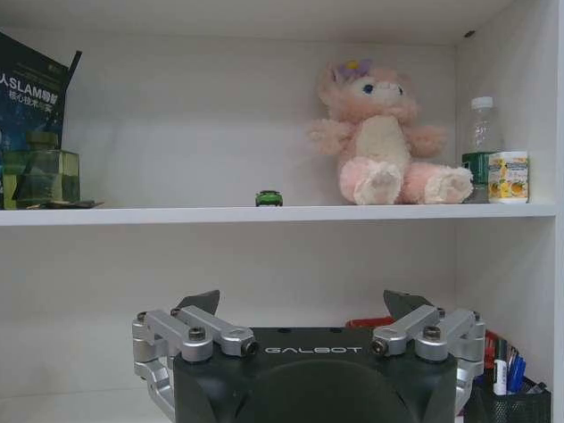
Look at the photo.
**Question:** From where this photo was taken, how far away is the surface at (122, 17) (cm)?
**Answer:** Roughly 59.3 centimetres

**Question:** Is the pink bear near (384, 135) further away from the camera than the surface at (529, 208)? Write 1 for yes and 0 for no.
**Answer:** 1

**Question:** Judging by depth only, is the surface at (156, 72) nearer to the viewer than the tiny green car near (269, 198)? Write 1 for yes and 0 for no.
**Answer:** 0

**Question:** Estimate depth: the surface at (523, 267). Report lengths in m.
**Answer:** Roughly 0.546 metres

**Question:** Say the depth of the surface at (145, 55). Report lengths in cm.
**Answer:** Roughly 65.5 centimetres

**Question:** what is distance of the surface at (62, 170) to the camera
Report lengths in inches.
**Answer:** Roughly 20.7 inches

